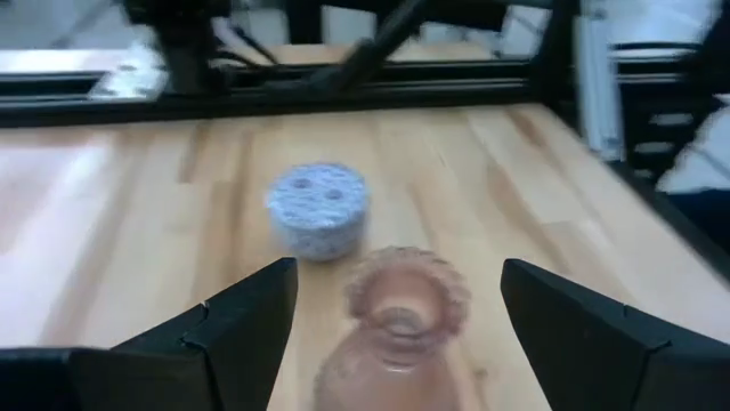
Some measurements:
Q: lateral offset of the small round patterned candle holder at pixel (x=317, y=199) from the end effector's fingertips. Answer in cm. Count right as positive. -4.0
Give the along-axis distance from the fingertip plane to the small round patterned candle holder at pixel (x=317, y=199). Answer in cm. 11.1
